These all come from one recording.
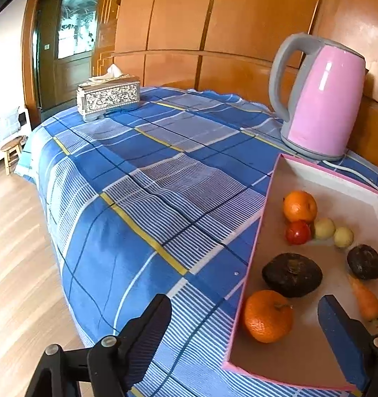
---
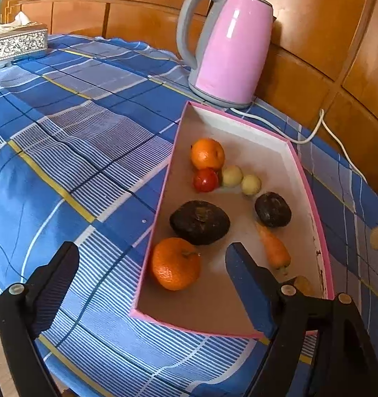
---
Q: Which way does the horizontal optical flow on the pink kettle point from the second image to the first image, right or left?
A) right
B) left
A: A
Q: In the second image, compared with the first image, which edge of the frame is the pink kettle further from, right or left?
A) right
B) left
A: A
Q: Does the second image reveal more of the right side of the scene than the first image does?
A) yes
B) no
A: A
